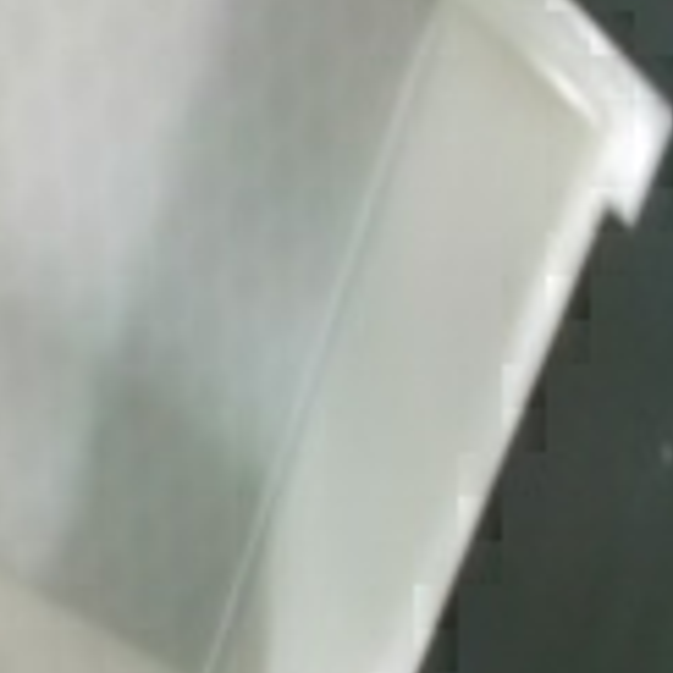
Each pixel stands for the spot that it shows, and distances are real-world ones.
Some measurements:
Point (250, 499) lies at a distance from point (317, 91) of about 39 millimeters.
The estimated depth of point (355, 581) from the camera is 116 millimeters.
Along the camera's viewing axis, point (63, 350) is 126 millimeters out.
